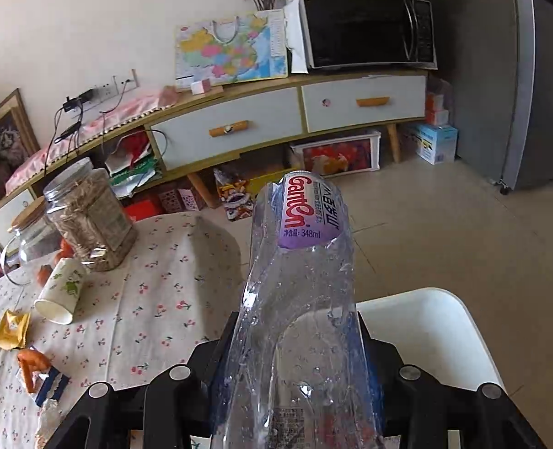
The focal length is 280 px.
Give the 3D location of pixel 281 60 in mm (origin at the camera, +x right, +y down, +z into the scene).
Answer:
(8, -579, 875)

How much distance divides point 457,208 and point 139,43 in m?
1.302

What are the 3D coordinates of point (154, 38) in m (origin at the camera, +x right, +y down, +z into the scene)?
(-0.476, -0.724, 0.837)

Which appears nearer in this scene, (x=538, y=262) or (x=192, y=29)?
(x=538, y=262)

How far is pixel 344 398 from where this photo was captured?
0.068 metres

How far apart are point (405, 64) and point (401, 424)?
1.018 metres

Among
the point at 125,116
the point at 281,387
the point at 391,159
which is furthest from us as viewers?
the point at 391,159

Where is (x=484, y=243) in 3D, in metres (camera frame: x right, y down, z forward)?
(0.597, 0.043, 0.651)

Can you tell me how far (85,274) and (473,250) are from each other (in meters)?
0.877

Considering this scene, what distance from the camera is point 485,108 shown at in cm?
75.5

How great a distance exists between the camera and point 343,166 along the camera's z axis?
3.403 feet

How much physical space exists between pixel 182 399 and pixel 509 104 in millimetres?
1080

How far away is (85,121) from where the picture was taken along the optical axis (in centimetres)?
80.7

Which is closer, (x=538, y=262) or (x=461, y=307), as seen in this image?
(x=461, y=307)

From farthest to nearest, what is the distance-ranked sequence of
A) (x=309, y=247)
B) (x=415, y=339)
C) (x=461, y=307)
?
(x=415, y=339), (x=461, y=307), (x=309, y=247)

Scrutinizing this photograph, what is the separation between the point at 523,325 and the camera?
1.413 feet

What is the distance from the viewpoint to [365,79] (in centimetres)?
81.3

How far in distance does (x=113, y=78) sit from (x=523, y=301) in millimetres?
1537

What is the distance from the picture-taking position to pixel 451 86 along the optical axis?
2.880 feet

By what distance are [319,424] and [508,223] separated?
96.8cm

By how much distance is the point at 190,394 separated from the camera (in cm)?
6.8

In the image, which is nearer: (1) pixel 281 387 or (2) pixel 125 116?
(1) pixel 281 387

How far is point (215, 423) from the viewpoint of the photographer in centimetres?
6.4
